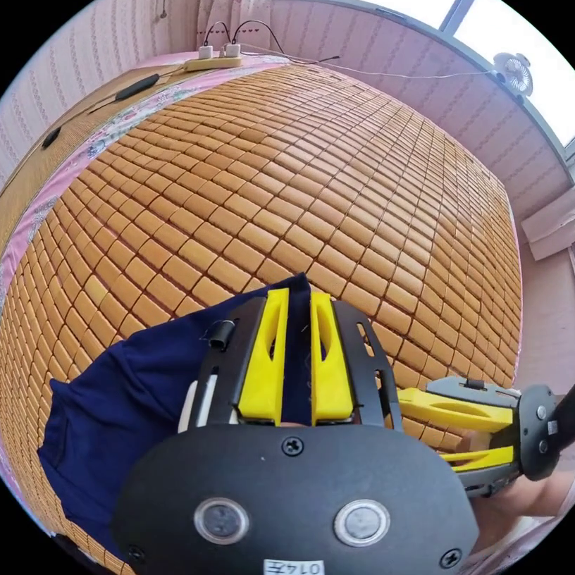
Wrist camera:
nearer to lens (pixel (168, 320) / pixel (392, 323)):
Pixel (168, 320).
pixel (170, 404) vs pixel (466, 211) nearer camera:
Pixel (170, 404).
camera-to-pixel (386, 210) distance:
27.9 centimetres.
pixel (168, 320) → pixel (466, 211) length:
59.6 centimetres.
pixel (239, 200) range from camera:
25.4 centimetres.
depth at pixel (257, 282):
22.2 centimetres.
